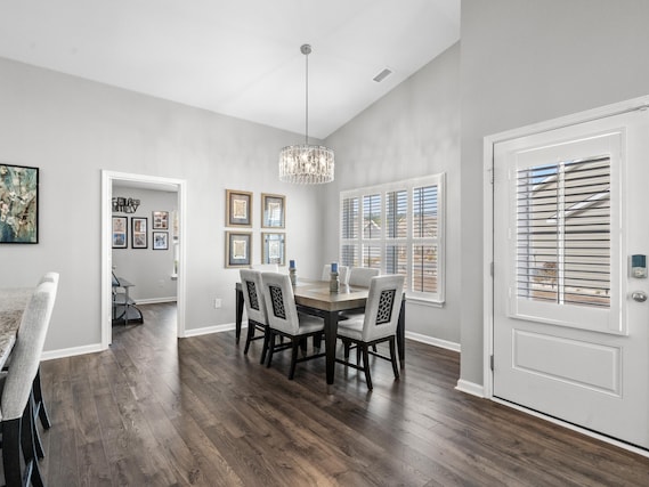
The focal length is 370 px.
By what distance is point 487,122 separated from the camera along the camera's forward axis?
292 cm

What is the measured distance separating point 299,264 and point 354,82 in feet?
9.08

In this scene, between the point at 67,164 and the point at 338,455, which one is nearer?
the point at 338,455

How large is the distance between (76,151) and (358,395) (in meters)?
3.81

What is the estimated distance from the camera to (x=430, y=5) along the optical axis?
3659 mm

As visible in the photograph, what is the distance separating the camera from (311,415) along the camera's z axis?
2651 millimetres

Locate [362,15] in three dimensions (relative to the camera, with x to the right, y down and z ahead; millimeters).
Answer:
(366, -2233, 3653)

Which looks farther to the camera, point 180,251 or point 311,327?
point 180,251

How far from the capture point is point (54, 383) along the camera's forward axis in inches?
125

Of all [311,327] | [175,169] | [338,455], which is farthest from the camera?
[175,169]

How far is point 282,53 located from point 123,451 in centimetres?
386

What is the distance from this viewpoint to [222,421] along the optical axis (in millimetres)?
2557

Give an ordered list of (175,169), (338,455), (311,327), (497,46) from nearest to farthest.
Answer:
1. (338,455)
2. (497,46)
3. (311,327)
4. (175,169)

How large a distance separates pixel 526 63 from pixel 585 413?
7.92 ft

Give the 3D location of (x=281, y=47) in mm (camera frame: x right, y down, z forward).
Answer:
(-463, -2088, 3957)

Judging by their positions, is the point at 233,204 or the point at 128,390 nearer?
the point at 128,390

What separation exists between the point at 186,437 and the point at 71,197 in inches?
117

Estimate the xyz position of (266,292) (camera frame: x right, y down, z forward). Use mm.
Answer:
(-561, 471, 3573)

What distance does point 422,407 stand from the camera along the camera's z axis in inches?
110

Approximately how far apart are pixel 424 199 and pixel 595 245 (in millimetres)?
2394

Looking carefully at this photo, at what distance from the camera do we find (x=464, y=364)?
3.09 metres

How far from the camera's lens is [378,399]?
292cm

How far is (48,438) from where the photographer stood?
90.4 inches
